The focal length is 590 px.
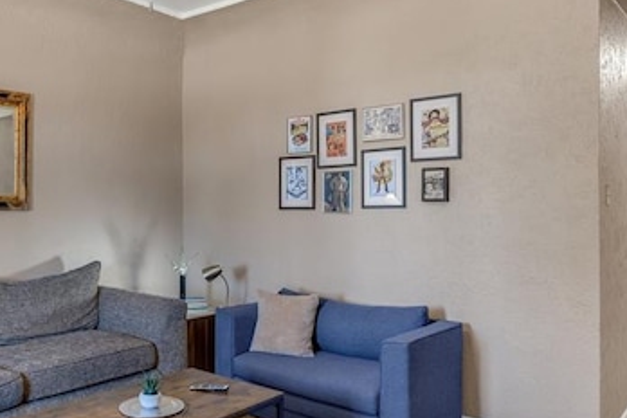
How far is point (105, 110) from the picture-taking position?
4.30 meters

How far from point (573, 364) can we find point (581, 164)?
3.37 ft

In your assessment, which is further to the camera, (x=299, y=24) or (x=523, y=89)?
(x=299, y=24)

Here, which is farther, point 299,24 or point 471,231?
point 299,24

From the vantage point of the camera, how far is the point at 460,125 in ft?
11.8

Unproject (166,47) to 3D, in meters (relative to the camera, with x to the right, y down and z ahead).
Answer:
(-1.24, -1.36, 4.82)

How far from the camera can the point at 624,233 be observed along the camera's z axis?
3.74m

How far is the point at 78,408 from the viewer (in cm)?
234

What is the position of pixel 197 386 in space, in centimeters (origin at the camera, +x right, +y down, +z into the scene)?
(-54, 82, 268)

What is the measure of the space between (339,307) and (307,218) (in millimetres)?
727

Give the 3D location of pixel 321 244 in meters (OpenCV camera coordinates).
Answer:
(0.04, 0.24, 4.15)

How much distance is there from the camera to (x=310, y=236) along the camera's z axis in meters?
4.20

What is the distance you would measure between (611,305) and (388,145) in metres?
1.51

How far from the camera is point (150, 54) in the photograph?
4.67 meters

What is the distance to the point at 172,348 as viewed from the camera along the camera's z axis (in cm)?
356

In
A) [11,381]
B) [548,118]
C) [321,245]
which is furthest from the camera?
[321,245]

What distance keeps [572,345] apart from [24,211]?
336cm

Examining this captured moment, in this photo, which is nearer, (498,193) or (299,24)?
(498,193)

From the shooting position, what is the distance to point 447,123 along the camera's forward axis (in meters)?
3.62

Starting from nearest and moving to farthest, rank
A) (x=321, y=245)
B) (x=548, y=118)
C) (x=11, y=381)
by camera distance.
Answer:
(x=11, y=381), (x=548, y=118), (x=321, y=245)

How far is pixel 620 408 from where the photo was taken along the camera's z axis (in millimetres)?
3692

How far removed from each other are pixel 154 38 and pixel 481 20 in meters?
2.57

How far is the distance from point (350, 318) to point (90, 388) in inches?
62.4
